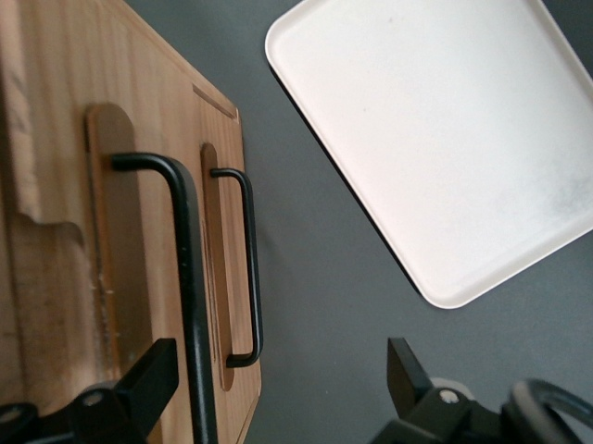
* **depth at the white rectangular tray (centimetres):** 39.4
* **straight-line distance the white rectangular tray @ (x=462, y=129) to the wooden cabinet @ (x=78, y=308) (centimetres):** 39.5
